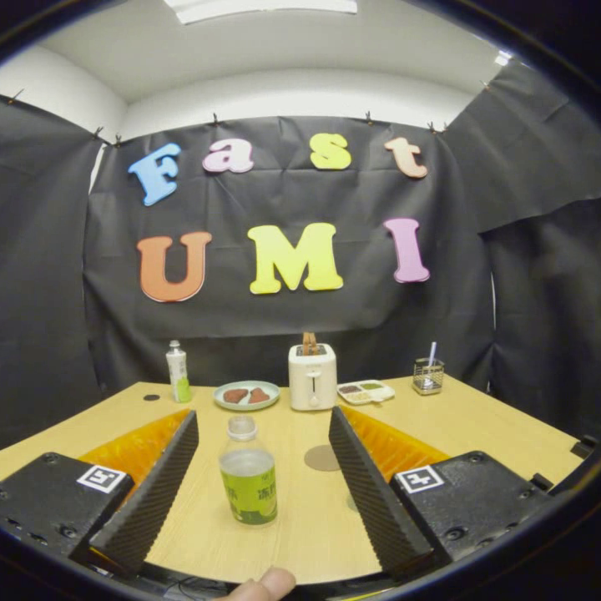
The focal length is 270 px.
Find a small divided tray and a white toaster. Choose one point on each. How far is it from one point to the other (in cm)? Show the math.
Small divided tray: at (366, 391), depth: about 71.1 cm
White toaster: at (312, 377), depth: about 64.9 cm
Difference across the image: about 19.1 cm
Depth difference = 71.1 - 64.9 = 6.2 cm
Distance = sqrt(difference across the image^2 + depth difference^2) = sqrt(19.1^2 + 6.2^2) = 20.1 cm
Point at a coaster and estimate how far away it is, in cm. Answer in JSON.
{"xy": [322, 457], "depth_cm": 40.8}
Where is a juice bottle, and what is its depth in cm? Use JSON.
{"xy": [248, 472], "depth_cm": 21.4}
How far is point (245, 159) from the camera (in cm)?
102.2
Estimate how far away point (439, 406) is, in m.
0.54
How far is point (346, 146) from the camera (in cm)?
102.0
